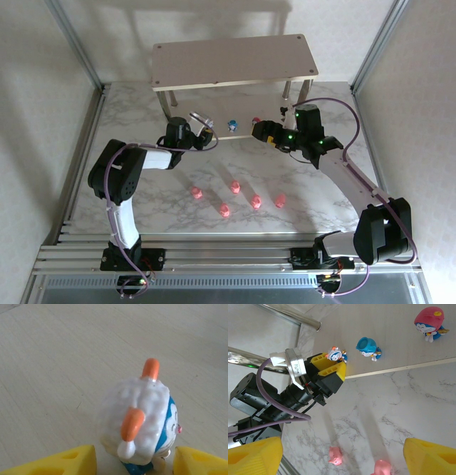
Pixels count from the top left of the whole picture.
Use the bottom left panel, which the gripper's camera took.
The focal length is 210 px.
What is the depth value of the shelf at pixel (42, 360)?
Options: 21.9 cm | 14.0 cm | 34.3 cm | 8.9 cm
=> 14.0 cm
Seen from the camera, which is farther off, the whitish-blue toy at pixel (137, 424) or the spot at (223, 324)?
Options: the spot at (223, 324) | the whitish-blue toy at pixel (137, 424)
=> the spot at (223, 324)
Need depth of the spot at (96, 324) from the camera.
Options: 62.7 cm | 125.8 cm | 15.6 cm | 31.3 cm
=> 15.6 cm
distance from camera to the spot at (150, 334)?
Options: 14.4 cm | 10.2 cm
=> 14.4 cm
